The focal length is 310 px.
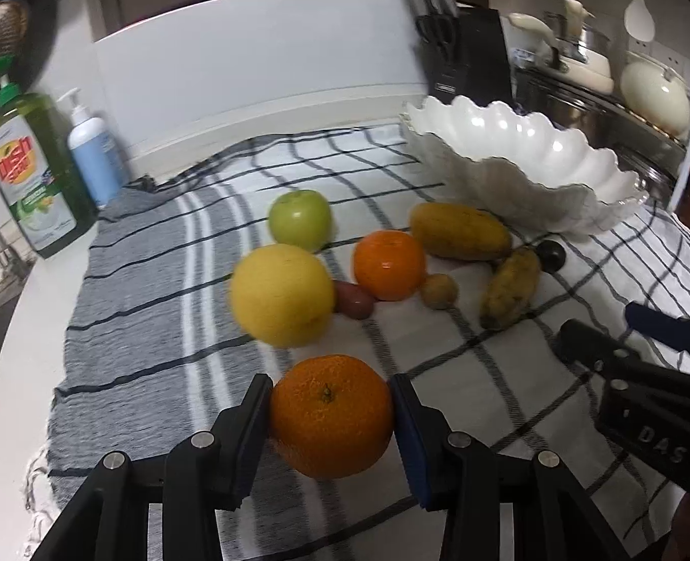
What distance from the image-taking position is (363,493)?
11.6 cm

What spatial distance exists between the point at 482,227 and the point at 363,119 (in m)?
0.380

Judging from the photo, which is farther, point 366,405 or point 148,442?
point 148,442

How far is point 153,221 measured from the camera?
11.57 inches

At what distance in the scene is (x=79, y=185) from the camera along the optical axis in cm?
28.6

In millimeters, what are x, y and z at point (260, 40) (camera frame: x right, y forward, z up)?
(-116, 345, 355)

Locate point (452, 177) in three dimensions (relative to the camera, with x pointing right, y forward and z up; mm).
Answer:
(92, 247, 89)

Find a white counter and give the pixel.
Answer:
(4, 364)

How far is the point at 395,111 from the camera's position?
49.8cm

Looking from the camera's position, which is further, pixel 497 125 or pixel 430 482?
pixel 497 125

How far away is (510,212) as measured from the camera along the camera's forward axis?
0.232m

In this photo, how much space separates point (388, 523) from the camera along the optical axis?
0.105 metres

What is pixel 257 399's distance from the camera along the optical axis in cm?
9.2

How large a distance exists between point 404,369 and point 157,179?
16.87 inches

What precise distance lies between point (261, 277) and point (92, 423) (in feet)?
0.494

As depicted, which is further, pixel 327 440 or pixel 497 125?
pixel 497 125

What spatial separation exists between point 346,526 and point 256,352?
0.108 meters

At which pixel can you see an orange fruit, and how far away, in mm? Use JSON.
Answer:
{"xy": [330, 422], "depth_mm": 89}

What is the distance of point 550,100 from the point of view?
0.421 m
